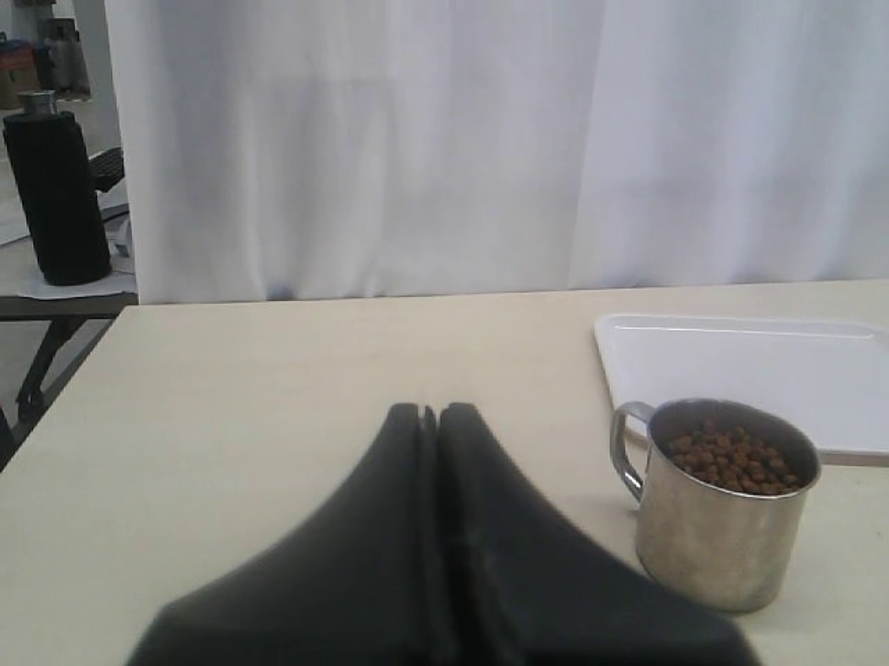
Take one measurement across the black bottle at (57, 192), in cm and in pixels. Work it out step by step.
Actual size ≈ 19.9 cm
Edge pixels: (32, 94), (80, 283)
Size in the image = √((80 - 32)² + (283 - 94)²) = 195 px
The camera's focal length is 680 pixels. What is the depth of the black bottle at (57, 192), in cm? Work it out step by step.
Distance = focal length × actual size / size in the image = 680 × 19.9 / 195 = 69.4 cm
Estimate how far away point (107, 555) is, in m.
0.39
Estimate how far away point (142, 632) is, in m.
0.34
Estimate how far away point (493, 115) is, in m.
0.63
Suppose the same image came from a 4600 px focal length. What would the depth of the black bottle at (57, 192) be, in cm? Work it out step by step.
Distance = focal length × actual size / size in the image = 4600 × 19.9 / 195 = 469.4 cm
